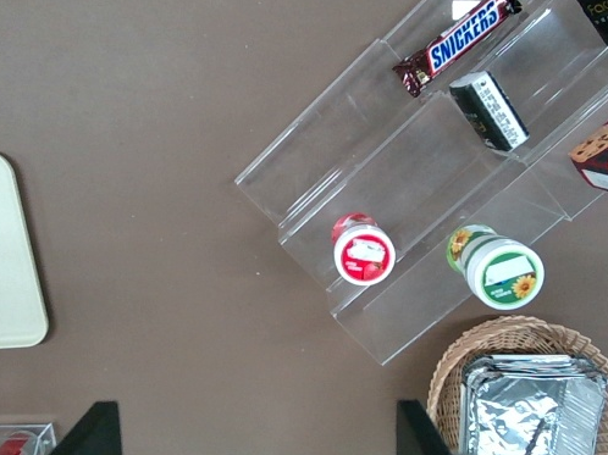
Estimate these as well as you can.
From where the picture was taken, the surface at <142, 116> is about 57.3 centimeters away.
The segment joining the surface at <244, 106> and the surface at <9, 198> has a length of 31.5 centimeters.
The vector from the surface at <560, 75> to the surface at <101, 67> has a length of 52.0 centimeters.
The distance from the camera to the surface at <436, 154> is 58.3 centimeters.
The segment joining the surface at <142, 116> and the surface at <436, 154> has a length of 35.2 centimeters.
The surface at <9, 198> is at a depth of 59.5 centimeters.
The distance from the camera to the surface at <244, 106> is 57.0 centimeters.
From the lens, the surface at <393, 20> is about 54.4 centimeters away.
